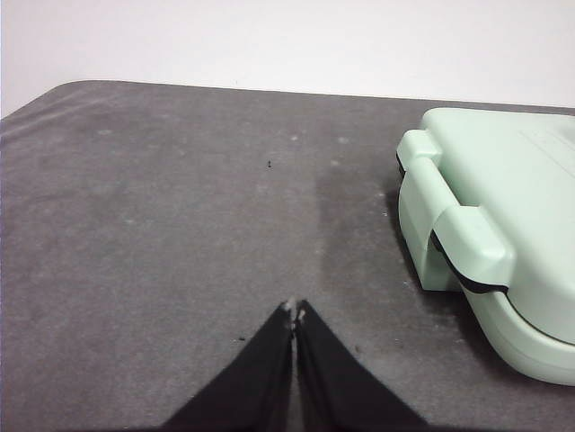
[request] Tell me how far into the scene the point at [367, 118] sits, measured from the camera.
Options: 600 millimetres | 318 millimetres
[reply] 600 millimetres
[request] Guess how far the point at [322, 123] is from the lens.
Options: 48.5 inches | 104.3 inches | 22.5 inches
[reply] 22.5 inches
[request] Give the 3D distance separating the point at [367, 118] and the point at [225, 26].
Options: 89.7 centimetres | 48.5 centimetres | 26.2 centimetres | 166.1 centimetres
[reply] 26.2 centimetres
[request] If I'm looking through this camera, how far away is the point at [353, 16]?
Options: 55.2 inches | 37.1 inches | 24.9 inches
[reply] 24.9 inches
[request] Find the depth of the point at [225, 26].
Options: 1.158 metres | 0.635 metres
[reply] 0.635 metres
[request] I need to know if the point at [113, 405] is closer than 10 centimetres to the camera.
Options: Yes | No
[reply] No
